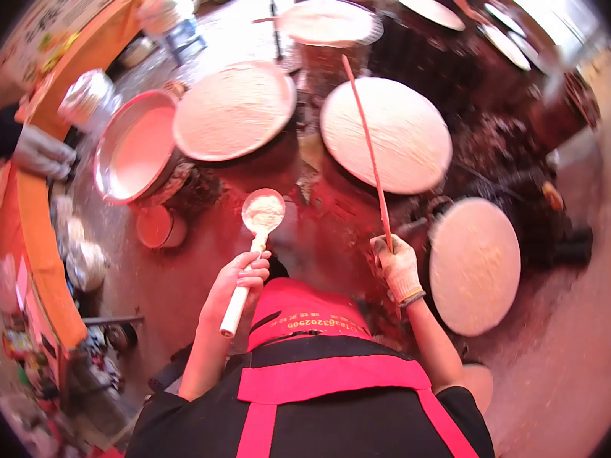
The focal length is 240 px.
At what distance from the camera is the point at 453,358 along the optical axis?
314mm

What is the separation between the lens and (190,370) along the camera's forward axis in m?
0.29

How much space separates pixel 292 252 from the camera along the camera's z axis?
133.8 centimetres

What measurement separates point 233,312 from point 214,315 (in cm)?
4.2

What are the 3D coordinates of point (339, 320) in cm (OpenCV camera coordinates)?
(6.8, 18.5, 44.6)

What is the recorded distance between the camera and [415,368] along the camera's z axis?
0.24 m

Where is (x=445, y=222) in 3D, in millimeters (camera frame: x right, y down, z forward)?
(365, -17, 533)

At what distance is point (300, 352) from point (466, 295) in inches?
19.84

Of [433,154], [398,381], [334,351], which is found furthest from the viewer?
[433,154]

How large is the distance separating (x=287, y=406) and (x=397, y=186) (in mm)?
532

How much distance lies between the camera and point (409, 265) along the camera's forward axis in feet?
1.27

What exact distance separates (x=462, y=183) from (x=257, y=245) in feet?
4.51

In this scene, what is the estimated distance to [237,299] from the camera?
0.998 ft

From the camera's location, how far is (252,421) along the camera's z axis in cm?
14.7

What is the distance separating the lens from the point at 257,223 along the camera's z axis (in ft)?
1.57

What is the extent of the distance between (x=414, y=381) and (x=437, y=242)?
40.2cm

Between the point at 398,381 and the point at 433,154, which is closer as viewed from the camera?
the point at 398,381

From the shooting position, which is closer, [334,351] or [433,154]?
[334,351]

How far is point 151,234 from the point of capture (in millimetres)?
1152

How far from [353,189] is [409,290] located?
1.168 ft

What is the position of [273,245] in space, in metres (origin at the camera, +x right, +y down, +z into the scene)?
(-0.178, 0.091, 1.299)

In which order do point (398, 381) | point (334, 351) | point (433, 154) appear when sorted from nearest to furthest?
point (398, 381), point (334, 351), point (433, 154)

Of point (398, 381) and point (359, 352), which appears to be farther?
point (359, 352)
